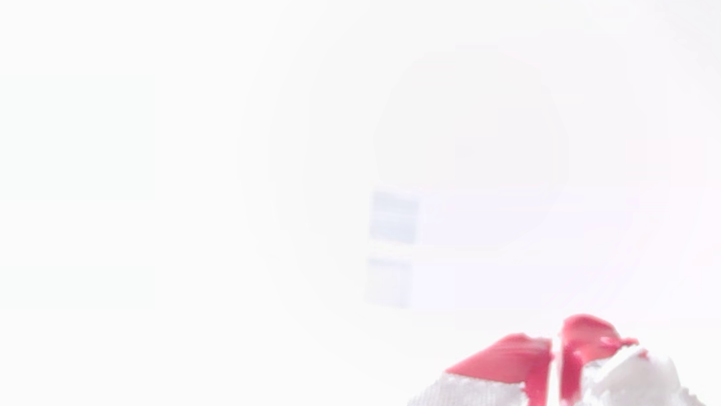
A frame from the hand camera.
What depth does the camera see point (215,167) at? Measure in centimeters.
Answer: 43.8 centimeters.
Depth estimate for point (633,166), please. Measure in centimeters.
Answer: 39.7 centimeters.
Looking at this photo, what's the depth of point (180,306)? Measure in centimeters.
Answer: 44.6 centimeters.
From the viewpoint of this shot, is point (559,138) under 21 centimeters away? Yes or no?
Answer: No.
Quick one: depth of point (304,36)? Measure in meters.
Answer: 0.426 meters.
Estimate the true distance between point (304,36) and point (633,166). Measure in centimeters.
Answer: 18.2 centimeters.
